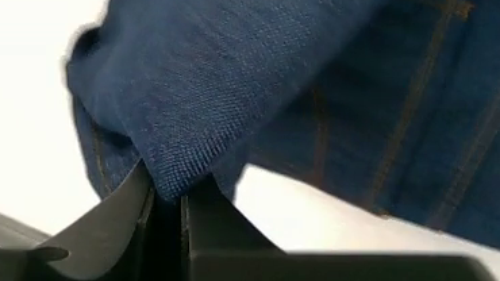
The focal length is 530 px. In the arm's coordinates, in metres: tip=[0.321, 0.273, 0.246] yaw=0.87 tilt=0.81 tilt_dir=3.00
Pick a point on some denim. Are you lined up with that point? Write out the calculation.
Denim: at (406, 60)
Going straight down, the gripper lands at: (351, 56)
Offset right in the picture: about 0.032 m
Offset up in the picture: about -0.001 m
Picture right, in the arm's axes = (cos(yaw), sin(yaw)) = (cos(0.87), sin(0.87)) = (0.645, 0.764)
Picture up, in the arm's axes = (-sin(yaw), cos(yaw)) = (-0.764, 0.645)
Move = offset right * picture right + offset up * picture up = 0.032 * (0.645, 0.764) + (-0.001) * (-0.764, 0.645) = (0.021, 0.024) m
Target = tip + move = (0.321, 0.273) + (0.021, 0.024) = (0.342, 0.297) m
Length of the move = sqrt(0.021^2 + 0.024^2) = 0.032 m
Lined up (within 0.02 m)? 0.032 >= 0.02, so no
